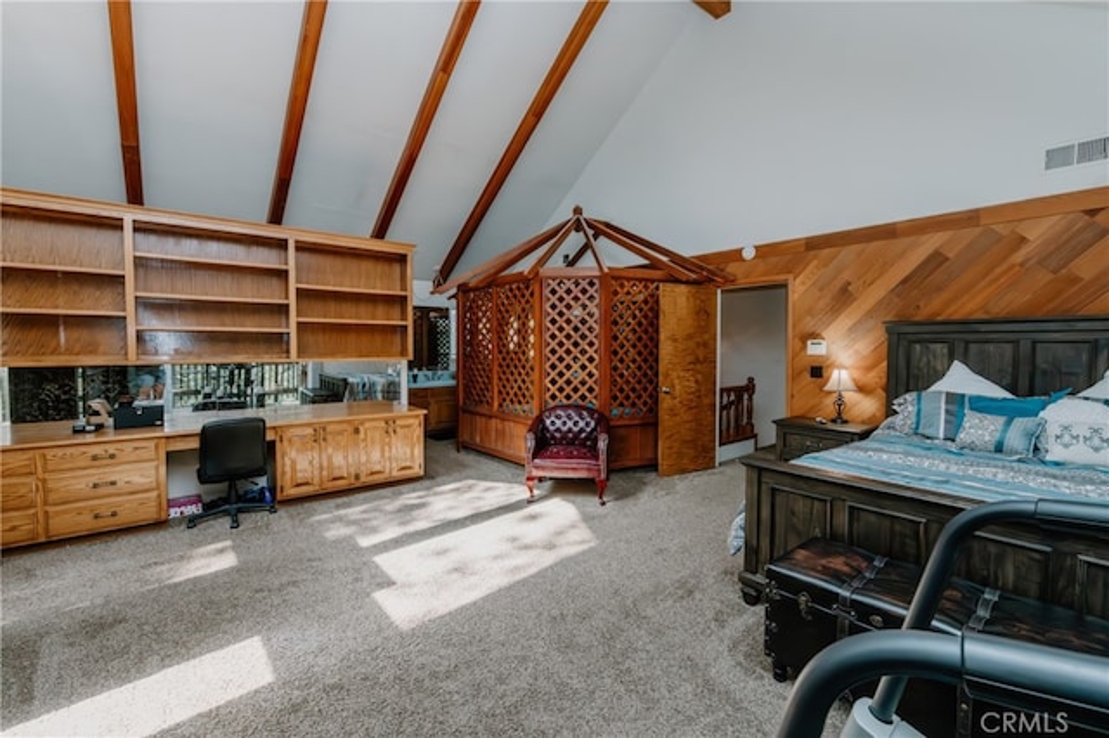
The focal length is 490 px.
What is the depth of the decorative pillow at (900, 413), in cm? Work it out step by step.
Opposite edges: (910, 392), (910, 434)
Physical size ~ 32.4 cm
Size in pixels = 434 - 392 = 42 px
Depth = focal length * physical size / size in pixels = 490 * 32.4 / 42 = 378.0 cm
